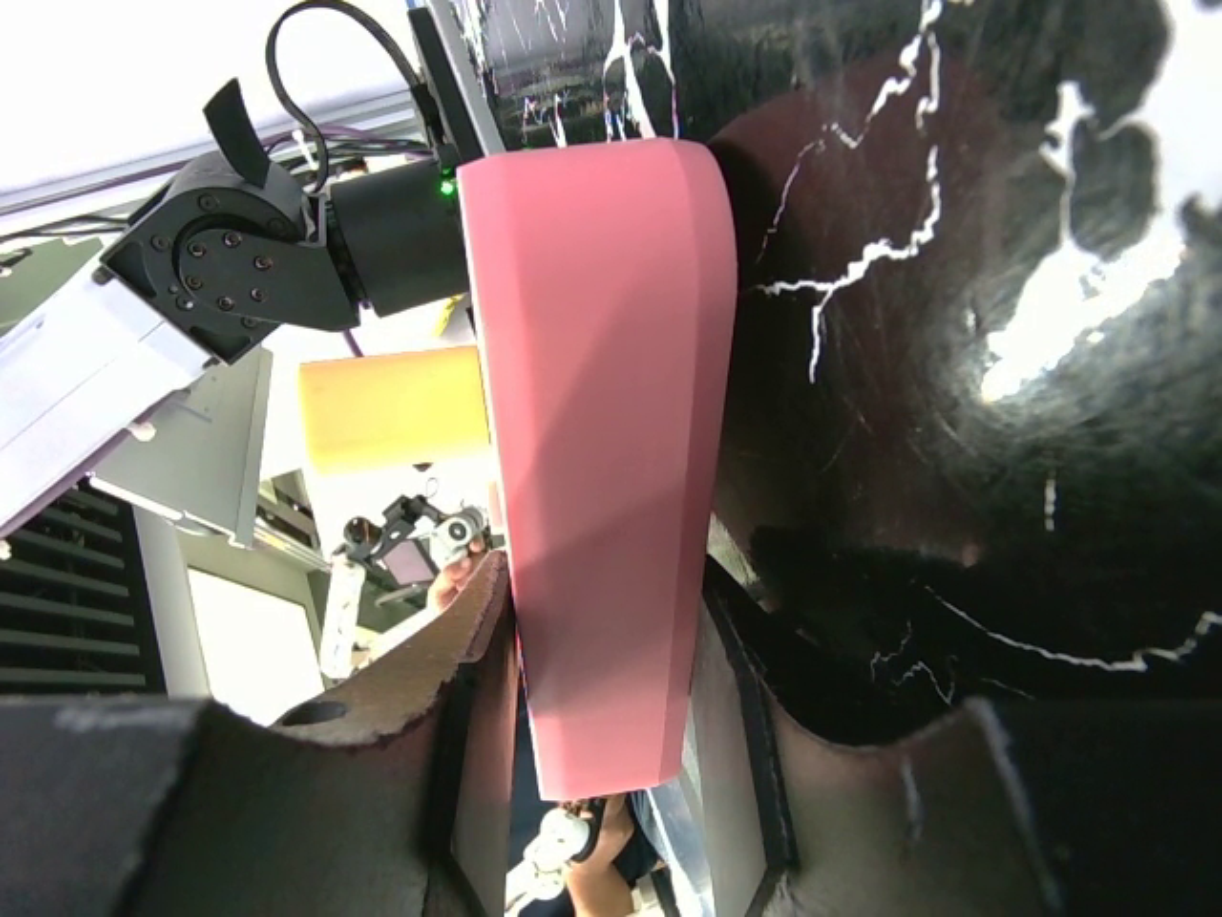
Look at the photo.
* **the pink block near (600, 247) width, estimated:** 2.8 centimeters
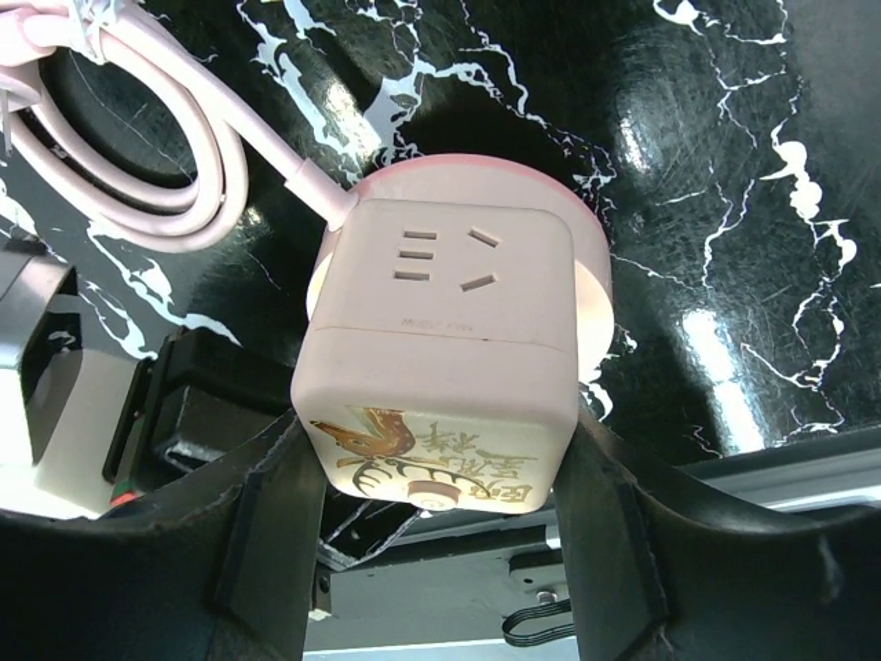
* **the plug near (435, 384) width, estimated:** 5.8 centimeters
